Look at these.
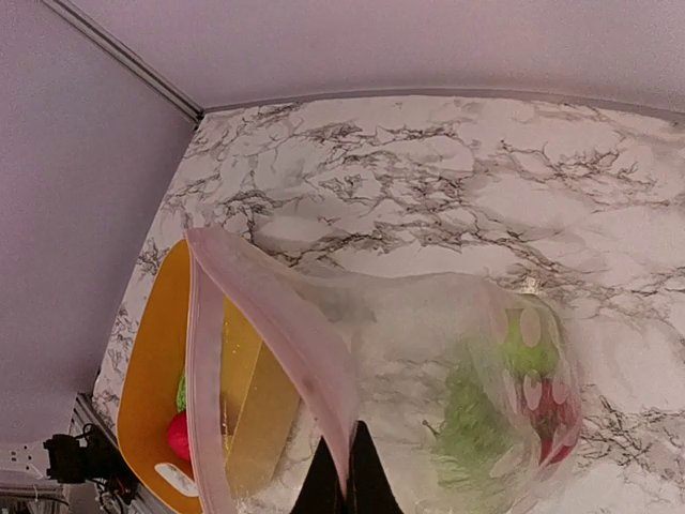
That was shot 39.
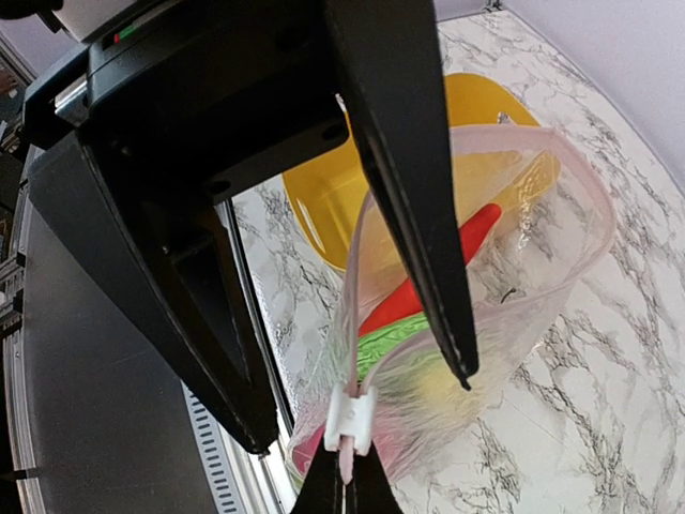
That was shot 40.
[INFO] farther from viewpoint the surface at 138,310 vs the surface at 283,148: the surface at 283,148
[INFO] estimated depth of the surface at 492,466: 34.8 centimeters
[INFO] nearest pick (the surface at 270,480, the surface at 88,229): the surface at 88,229
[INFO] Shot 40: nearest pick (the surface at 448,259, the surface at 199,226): the surface at 448,259
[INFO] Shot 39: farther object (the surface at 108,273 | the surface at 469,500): the surface at 108,273
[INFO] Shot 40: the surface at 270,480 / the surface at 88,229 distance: 42.6 centimeters
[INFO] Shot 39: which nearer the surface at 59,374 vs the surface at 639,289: the surface at 639,289
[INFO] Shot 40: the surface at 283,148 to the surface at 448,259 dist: 6.4 centimeters
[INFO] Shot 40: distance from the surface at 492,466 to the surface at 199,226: 41.7 centimeters
